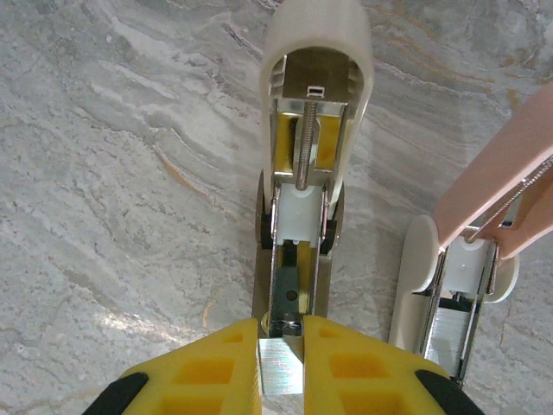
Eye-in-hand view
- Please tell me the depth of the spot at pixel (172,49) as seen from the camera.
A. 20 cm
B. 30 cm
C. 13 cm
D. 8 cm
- C.
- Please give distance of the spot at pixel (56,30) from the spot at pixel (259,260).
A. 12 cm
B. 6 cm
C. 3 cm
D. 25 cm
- A.
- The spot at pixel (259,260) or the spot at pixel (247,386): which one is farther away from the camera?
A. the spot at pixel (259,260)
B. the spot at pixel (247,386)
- A.
